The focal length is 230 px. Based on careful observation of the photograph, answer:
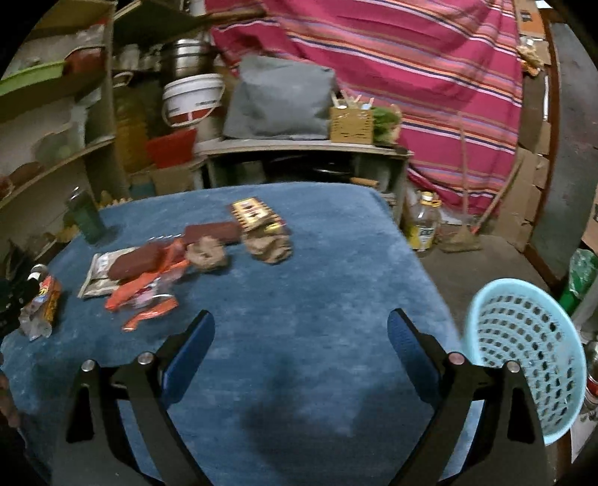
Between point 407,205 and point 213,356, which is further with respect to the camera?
point 407,205

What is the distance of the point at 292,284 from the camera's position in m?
0.256

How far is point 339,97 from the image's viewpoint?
0.838 meters

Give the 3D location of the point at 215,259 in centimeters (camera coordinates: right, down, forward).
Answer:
(-10.0, 1.6, 25.9)

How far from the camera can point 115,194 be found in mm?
705

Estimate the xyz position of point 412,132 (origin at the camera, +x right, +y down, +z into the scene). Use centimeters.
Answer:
(59.7, -60.6, 101.6)

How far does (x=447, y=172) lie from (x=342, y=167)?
744 mm

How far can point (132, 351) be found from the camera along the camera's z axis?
0.172m

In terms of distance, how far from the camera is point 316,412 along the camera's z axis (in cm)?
13.7

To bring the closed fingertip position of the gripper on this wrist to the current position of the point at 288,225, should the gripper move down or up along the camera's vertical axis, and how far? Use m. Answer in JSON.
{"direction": "up", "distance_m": 0.067}

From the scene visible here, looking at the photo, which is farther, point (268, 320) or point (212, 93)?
point (212, 93)

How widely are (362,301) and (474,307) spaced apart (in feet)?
0.440

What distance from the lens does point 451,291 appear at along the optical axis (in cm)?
88.5

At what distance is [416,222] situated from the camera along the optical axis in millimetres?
1025

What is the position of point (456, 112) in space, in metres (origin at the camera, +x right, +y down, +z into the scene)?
(0.886, -0.755, 0.918)

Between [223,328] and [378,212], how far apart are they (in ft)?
1.039

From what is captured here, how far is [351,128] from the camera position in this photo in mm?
724

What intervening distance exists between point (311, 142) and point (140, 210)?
0.597 m

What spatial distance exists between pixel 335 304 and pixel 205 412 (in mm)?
161

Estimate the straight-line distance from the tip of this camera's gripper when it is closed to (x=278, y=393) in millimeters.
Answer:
83

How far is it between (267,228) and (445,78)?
126.9 centimetres

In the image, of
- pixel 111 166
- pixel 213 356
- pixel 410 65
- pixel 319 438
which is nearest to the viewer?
pixel 319 438

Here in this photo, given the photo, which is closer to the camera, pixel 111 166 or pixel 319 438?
pixel 319 438

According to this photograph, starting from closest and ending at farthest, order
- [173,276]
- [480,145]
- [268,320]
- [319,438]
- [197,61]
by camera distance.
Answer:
[319,438] < [268,320] < [173,276] < [197,61] < [480,145]

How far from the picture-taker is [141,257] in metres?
0.256

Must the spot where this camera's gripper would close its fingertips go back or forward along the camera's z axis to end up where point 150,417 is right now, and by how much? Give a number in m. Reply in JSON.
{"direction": "back", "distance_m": 0.090}

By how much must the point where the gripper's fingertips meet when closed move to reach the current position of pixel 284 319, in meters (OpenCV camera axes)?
(-0.016, 0.035, 0.086)
